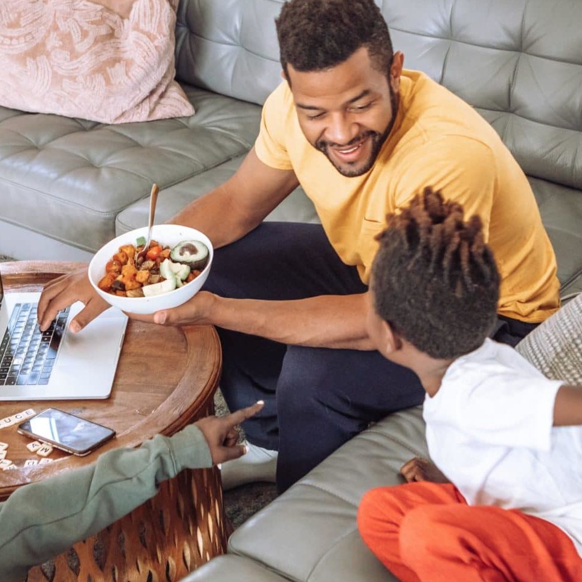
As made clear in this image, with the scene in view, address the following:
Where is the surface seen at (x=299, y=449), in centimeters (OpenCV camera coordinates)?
(1, 29, 213)

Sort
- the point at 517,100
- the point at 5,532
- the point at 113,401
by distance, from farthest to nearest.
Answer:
the point at 517,100 → the point at 113,401 → the point at 5,532

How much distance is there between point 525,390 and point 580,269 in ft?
3.12

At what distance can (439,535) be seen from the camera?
1539 mm

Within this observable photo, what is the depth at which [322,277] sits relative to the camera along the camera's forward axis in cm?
235

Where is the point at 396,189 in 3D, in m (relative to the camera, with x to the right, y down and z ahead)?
(0.18, -0.17, 1.97)

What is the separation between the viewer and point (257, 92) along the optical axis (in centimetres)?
308

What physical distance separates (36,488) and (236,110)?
1.61 meters

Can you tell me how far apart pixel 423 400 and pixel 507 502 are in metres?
0.49

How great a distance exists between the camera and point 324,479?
190 cm

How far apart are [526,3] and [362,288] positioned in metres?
0.79

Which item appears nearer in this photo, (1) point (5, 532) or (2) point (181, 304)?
(1) point (5, 532)

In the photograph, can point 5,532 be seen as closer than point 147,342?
Yes

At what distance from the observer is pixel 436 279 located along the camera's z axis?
1.52 meters

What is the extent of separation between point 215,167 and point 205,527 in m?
1.07

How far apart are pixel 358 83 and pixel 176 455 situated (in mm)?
668

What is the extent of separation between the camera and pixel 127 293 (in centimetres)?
202

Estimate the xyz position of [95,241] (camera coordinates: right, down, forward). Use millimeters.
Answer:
(-468, -119, 2729)

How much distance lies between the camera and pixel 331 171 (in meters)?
2.11

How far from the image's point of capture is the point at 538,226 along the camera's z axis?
2.05m

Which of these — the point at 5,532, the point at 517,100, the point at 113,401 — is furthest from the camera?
the point at 517,100

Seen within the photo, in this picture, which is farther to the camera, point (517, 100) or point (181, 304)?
point (517, 100)

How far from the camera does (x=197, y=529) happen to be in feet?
6.75
